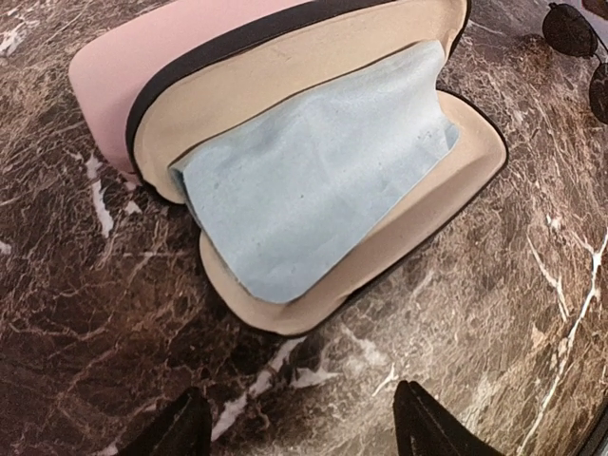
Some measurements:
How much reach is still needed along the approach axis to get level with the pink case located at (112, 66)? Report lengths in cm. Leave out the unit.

6.0

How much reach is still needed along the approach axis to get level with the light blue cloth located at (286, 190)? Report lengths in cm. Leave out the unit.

5.4

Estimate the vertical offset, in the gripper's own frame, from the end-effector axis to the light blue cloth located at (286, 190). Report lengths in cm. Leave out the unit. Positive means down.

-5.1

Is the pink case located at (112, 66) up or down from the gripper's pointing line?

up

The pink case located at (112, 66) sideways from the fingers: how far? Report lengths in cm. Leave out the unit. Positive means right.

-7.7

